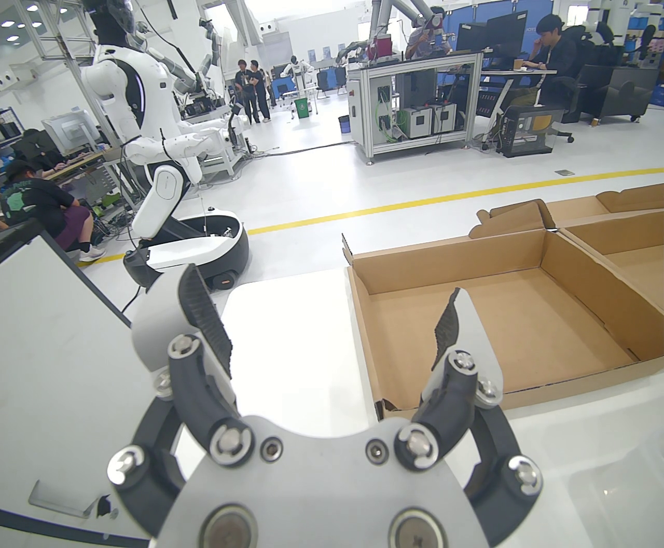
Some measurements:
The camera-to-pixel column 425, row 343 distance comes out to 0.3m.
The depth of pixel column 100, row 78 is 0.8m.
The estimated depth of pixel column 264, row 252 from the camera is 1.9m.
